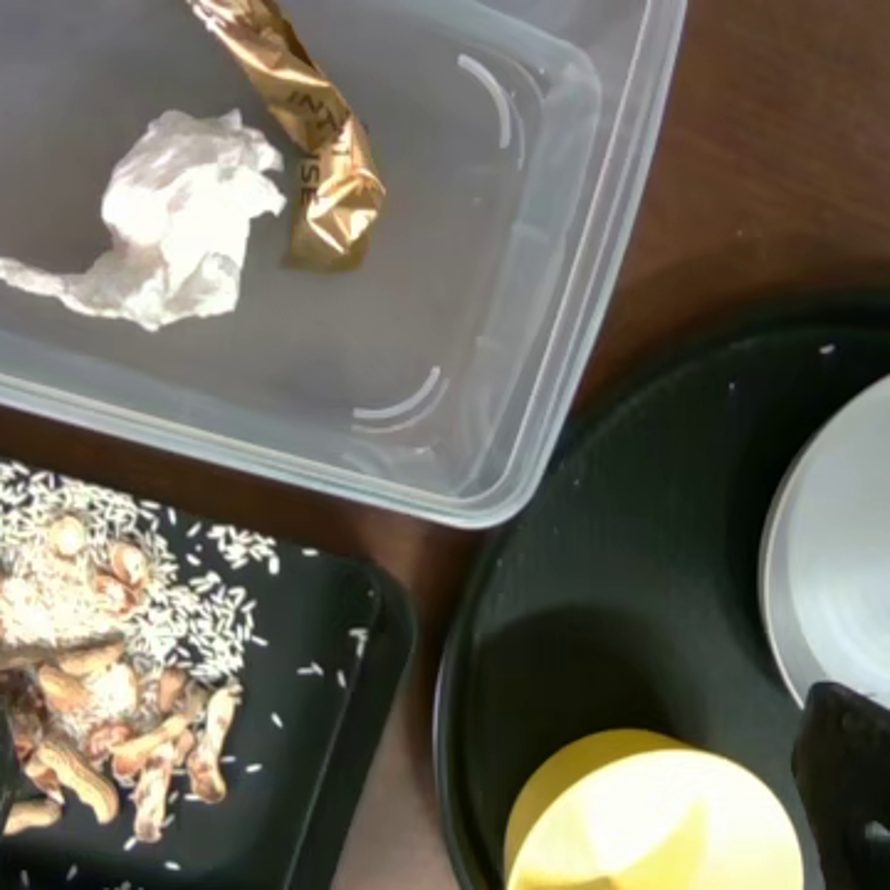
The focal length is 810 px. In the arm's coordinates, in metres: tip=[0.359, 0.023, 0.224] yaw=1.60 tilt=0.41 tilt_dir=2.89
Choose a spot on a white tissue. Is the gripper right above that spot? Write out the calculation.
White tissue: pixel (189, 196)
Going straight down, the gripper lands at: (341, 494)
Gap right in the image ≈ -0.052 m
Gap up in the image ≈ 0.105 m
Image right, in the arm's axes = (cos(yaw), sin(yaw)) = (cos(1.60), sin(1.60)) = (-0.029, 1.000)
Image up, in the arm's axes = (-sin(yaw), cos(yaw)) = (-1.000, -0.029)
Move = gap right × image right + gap up × image up = -0.052 × (-0.029, 1.000) + 0.105 × (-1.000, -0.029) = (-0.103, -0.055) m
New position = tip + move = (0.359, 0.023) + (-0.103, -0.055) = (0.256, -0.032) m
Distance to move = √((-0.103)² + (-0.055)²) = 0.117 m
Lined up (within 0.02 m)? 0.117 ≥ 0.02, so no
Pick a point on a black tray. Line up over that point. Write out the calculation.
Black tray: pixel (604, 639)
Going straight down, the gripper lands at: (341, 494)
Gap right in the image ≈ 0.113 m
Gap up in the image ≈ -0.064 m
Image right, in the arm's axes = (cos(yaw), sin(yaw)) = (cos(1.60), sin(1.60)) = (-0.029, 1.000)
Image up, in the arm's axes = (-sin(yaw), cos(yaw)) = (-1.000, -0.029)
Move = gap right × image right + gap up × image up = 0.113 × (-0.029, 1.000) + (-0.064) × (-1.000, -0.029) = (0.061, 0.115) m
New position = tip + move = (0.359, 0.023) + (0.061, 0.115) = (0.420, 0.138) m
Distance to move = √(0.061² + 0.115²) = 0.130 m
Lined up already (within 0.02 m)? 0.130 ≥ 0.02, so no
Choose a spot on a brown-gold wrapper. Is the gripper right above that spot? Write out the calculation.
Brown-gold wrapper: pixel (342, 186)
Going straight down, the gripper lands at: (341, 494)
Gap right in the image ≈ -0.002 m
Gap up in the image ≈ 0.114 m
Image right, in the arm's axes = (cos(yaw), sin(yaw)) = (cos(1.60), sin(1.60)) = (-0.029, 1.000)
Image up, in the arm's axes = (-sin(yaw), cos(yaw)) = (-1.000, -0.029)
Move = gap right × image right + gap up × image up = -0.002 × (-0.029, 1.000) + 0.114 × (-1.000, -0.029) = (-0.114, -0.005) m
New position = tip + move = (0.359, 0.023) + (-0.114, -0.005) = (0.245, 0.018) m
Distance to move = √((-0.114)² + (-0.005)²) = 0.114 m
Lined up (within 0.02 m)? 0.114 ≥ 0.02, so no
